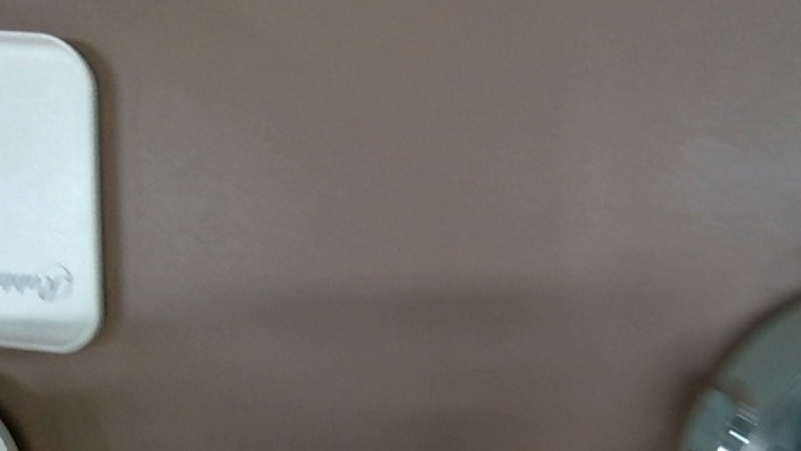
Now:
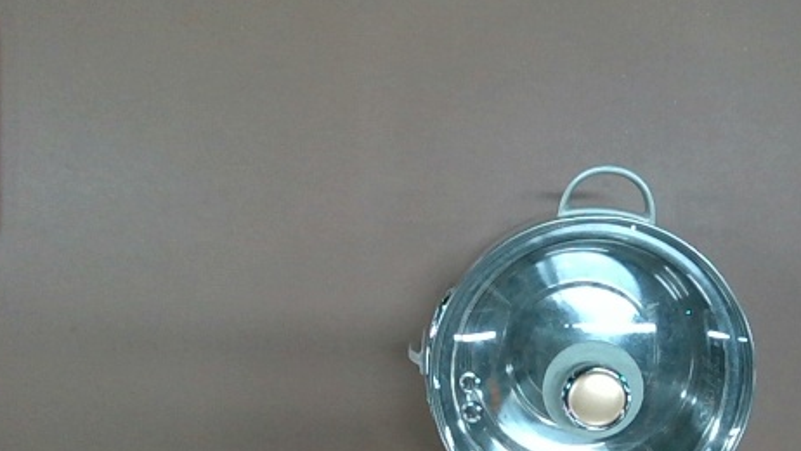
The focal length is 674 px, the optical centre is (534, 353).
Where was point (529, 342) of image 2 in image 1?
out of view
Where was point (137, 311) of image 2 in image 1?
[283, 419]
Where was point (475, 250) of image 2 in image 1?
[730, 329]
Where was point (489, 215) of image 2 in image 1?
[751, 281]
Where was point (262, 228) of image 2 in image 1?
[440, 308]
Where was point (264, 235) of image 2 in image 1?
[442, 317]
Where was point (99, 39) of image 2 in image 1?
[229, 73]
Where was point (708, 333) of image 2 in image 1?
out of view
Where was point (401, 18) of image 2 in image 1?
[627, 14]
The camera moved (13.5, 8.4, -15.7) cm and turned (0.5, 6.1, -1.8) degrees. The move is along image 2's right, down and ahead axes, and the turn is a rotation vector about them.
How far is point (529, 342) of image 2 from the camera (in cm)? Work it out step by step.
Match in image 1: out of view, so can't triangulate
Estimated depth ≈ 58.1 cm
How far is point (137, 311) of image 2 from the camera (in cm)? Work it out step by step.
Match in image 1: (283, 419)
Lens distortion: small
Corrected for the turn = (283, 419) rotated by (-0.5, -6.1, 1.8) degrees = (195, 419)
Shift in y = 419 − 311 = 108 px
Pixels from centre = 419 − 353 = 66 px
Depth = (focal length × move down − pixels from centre × move ahead) / shift = (674 × 8.4 − 66 × (-15.7)) / 108 = (5661.6 − (-1036.2)) / 108 = 6697.8 / 108 = 62.0 cm
